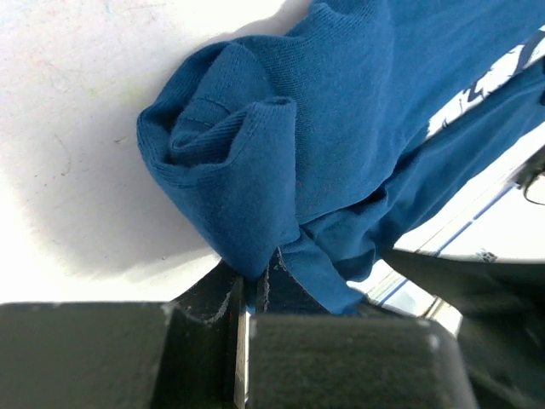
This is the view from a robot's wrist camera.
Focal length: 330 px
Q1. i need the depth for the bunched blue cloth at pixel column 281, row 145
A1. around 9.1 centimeters

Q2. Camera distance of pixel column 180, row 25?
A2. around 8.1 centimeters

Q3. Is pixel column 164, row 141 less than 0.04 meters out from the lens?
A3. no

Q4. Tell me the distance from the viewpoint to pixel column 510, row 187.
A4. around 47.1 centimeters

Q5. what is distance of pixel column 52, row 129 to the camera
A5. around 7.9 centimeters

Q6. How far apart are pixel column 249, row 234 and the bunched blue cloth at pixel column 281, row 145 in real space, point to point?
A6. around 2.9 centimeters

